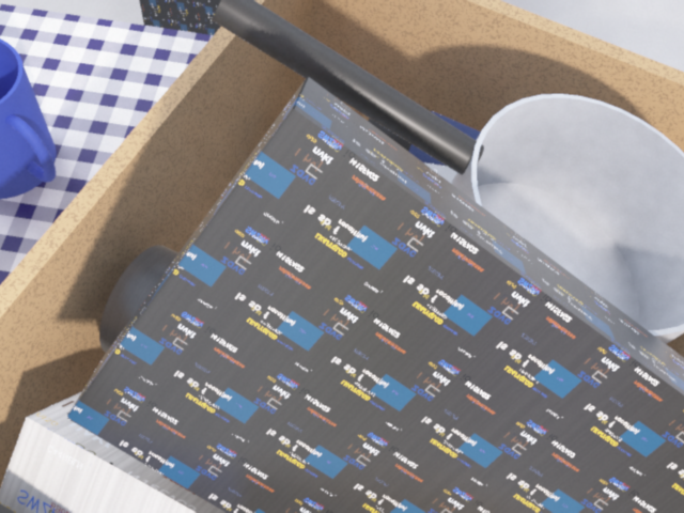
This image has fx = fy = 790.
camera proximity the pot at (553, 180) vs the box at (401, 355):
The box.
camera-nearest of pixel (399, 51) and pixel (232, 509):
Pixel (232, 509).
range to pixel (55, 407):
18.6 in.
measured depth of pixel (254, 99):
26.8 in.
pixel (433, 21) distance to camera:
25.9 in.
